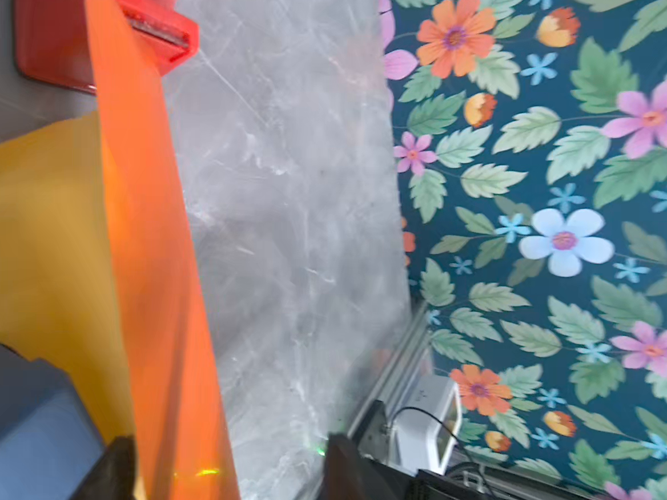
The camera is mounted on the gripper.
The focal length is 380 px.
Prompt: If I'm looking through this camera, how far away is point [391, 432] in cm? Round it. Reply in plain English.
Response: Maybe 54 cm.

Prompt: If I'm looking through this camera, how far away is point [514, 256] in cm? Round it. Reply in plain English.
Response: Maybe 61 cm.

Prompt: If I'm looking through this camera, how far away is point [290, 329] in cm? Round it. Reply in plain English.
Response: Maybe 34 cm.

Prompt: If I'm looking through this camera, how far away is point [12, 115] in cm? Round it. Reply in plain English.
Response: Maybe 14 cm.

